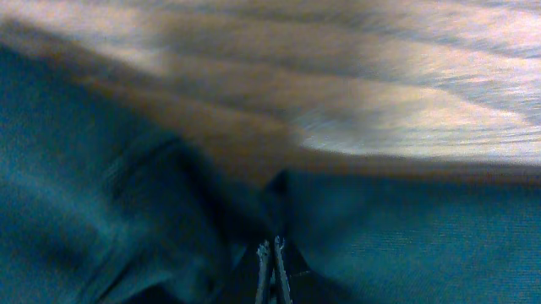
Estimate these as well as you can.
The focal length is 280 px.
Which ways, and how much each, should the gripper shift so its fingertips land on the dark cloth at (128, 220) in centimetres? left: 5.3, up: 0.4, forward: 1.0
